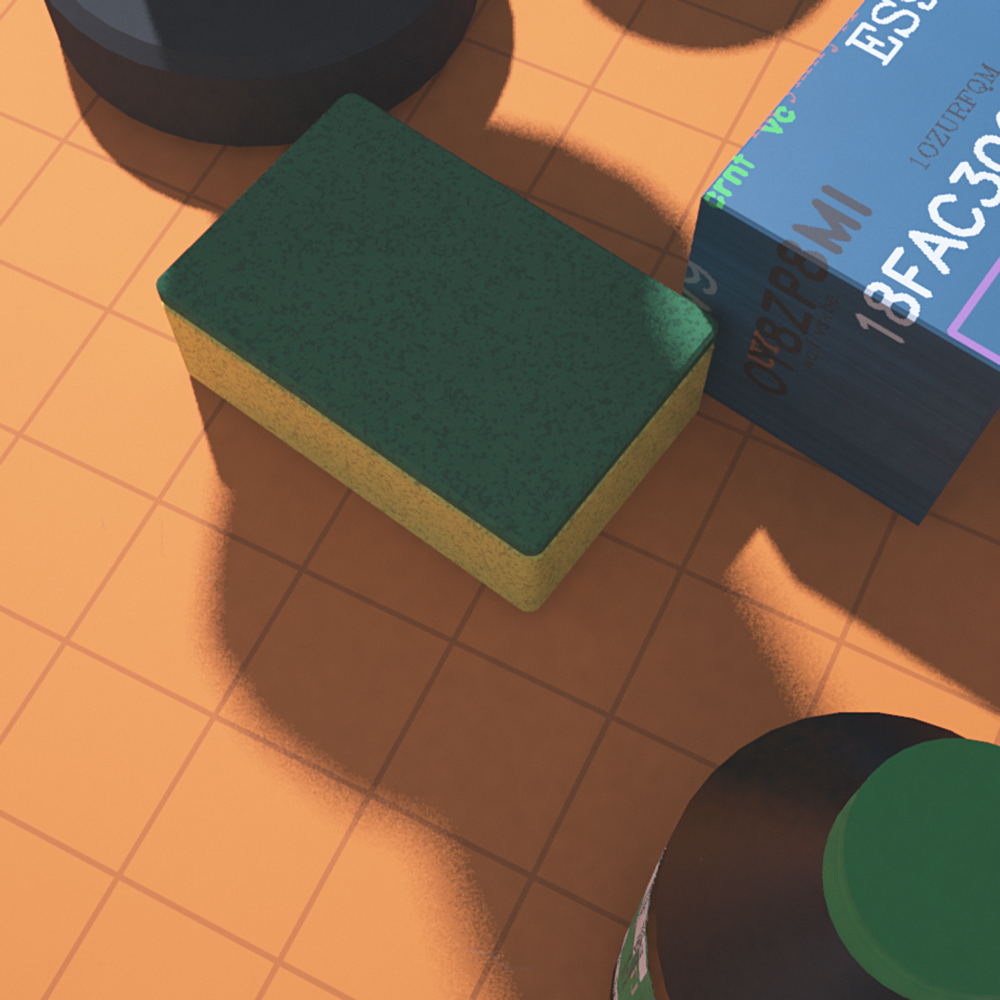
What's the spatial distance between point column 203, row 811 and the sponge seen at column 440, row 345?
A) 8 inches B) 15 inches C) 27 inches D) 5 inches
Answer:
D
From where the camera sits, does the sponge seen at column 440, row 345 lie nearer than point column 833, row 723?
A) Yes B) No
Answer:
B
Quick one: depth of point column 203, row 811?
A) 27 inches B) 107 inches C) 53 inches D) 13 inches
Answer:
D
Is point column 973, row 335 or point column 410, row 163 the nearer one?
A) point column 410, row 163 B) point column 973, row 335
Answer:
B
